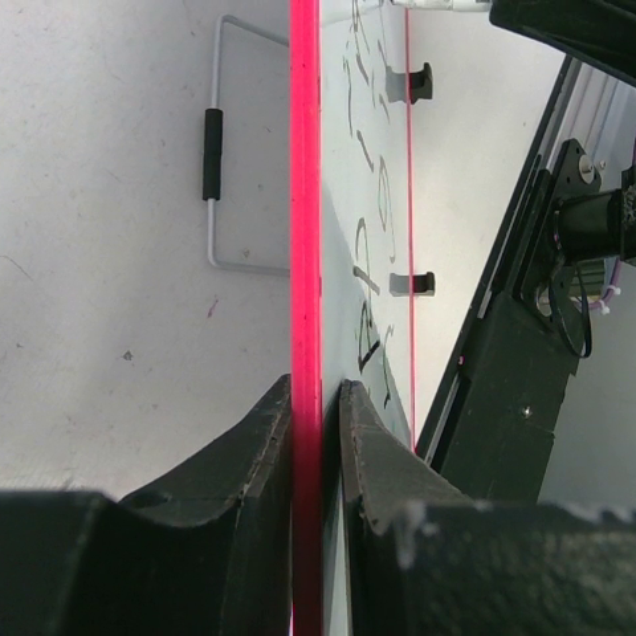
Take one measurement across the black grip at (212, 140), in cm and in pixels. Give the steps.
Physical size ≈ 5.3 cm
Endpoints: (212, 109), (212, 198)
Apparent size = 198 - 109 = 89 px
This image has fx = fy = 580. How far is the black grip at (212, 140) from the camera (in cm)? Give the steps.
Depth = focal length · physical size / apparent size = 580 · 5.3 / 89 = 34.5 cm
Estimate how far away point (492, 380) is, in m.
0.493
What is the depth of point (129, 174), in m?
0.309
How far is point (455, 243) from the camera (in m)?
0.474
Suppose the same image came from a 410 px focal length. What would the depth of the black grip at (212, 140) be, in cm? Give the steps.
Depth = focal length · physical size / apparent size = 410 · 5.3 / 89 = 24.4 cm
